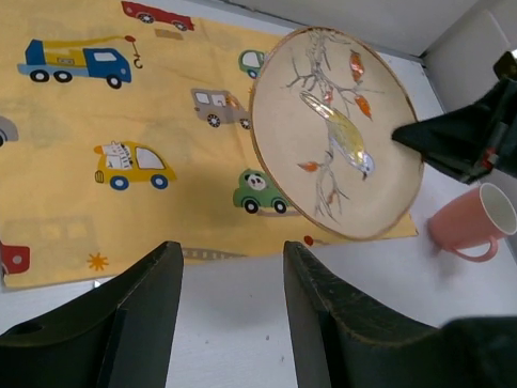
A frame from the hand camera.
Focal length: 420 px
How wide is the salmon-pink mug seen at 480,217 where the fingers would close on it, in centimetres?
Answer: 11.6 centimetres
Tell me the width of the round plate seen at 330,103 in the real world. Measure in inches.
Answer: 7.6 inches
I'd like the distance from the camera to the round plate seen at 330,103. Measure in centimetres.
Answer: 40.1 centimetres
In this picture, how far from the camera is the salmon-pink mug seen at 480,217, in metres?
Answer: 0.587 metres
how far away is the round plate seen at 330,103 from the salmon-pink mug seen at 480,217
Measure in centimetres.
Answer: 33.3 centimetres
